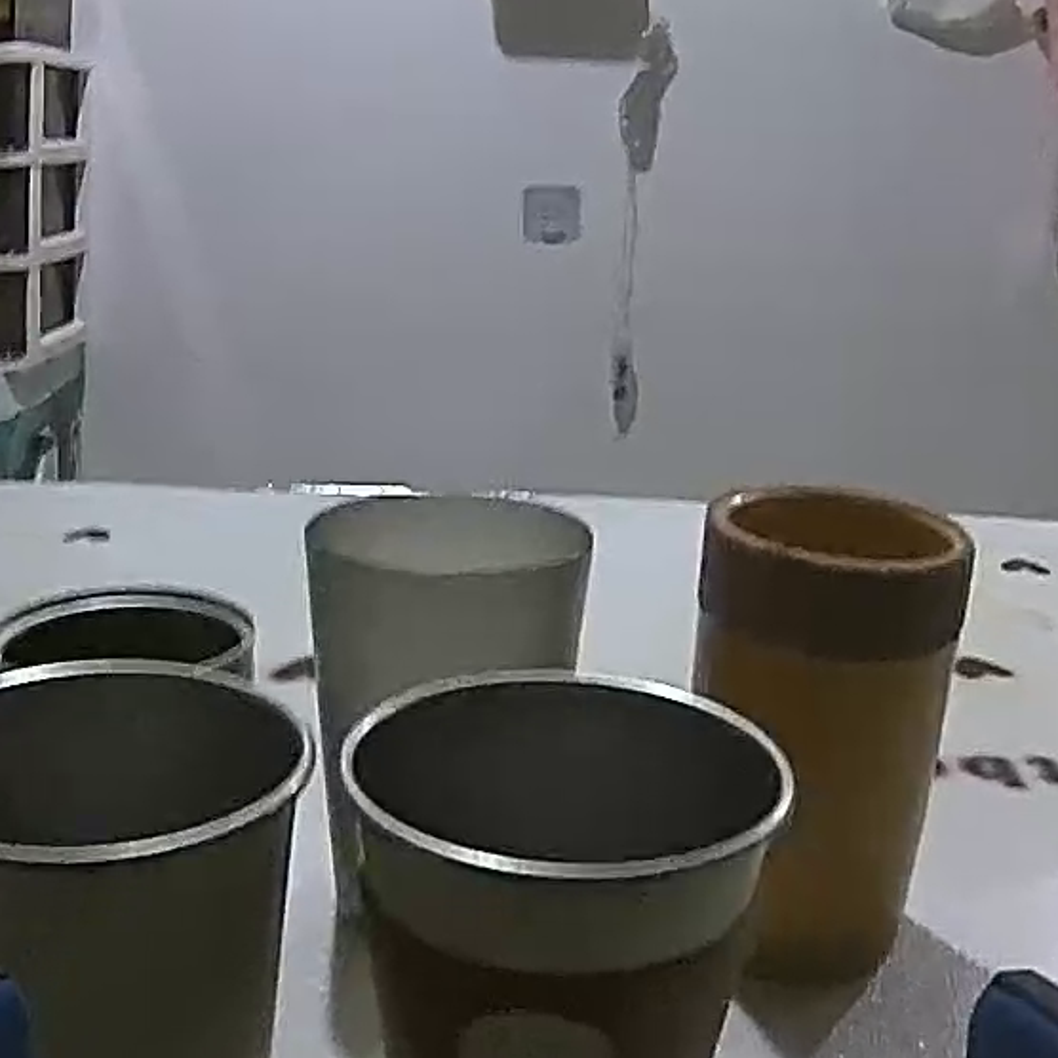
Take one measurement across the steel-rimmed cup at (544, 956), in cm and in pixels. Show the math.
True size ≈ 7.1 cm
Endpoints: (365, 900), (726, 1013)
Size in the image = √((726 − 365)² + (1013 − 900)²) = 378 px
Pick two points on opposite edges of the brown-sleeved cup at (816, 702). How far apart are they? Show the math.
True size ≈ 13.7 cm
Endpoints: (777, 979), (847, 492)
Size in the image = √((847 − 777)² + (979 − 492)²) = 492 px
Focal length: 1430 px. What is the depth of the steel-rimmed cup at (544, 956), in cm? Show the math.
Depth = focal length × true size ÷ size in the image = 1430 × 7.1 ÷ 378 = 26.9 cm
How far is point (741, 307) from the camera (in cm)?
139.1
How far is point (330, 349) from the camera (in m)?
1.41
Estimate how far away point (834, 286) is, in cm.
138.0
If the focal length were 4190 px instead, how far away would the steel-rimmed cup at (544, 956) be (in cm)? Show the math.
Depth = focal length × true size ÷ size in the image = 4190 × 7.1 ÷ 378 = 78.7 cm
